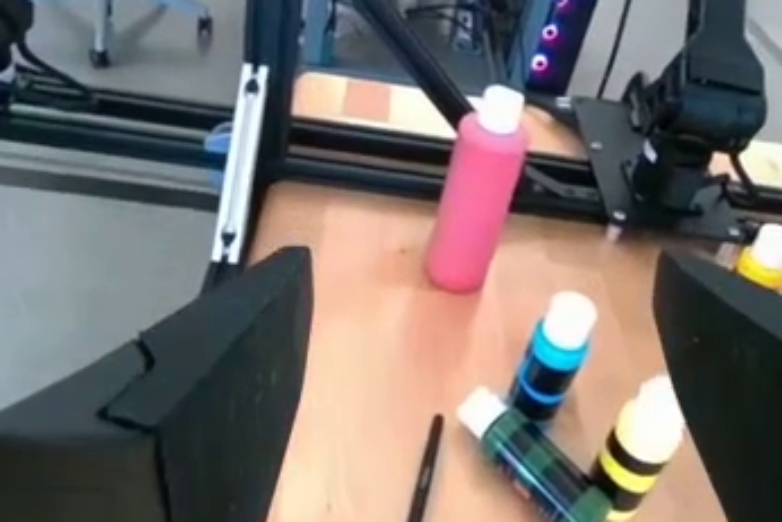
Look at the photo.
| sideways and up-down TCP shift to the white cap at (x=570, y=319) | Right 73mm, then down 182mm. |
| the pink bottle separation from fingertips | 381mm. |
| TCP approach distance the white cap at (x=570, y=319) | 267mm. |
